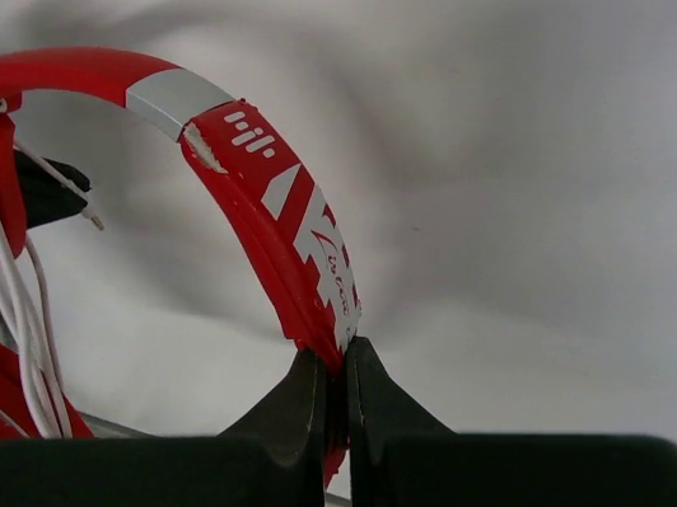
Query: When you look at this photo, can you tell me which of the two, the point at <185, 336> or the point at <411, 240>, is positioned farther away from the camera that took it?
Result: The point at <185, 336> is the farther one.
Query: Say how much deeper the point at <183, 223> sits than the point at <224, 41>.
Result: By about 0.079 meters.
Query: Next, the distance between the point at <185, 336> and the point at <261, 411>.
Result: Just about 0.258 meters.
Query: Checking: how far is the point at <261, 411> from my camera right now?
Result: 0.087 meters or so.
Query: What is the distance between the camera and the point at <428, 267>?
Result: Estimated at 0.187 meters.
Query: I'm checking: the point at <60, 148> further than 0.1 meters from the camera? (yes/no)
Result: Yes
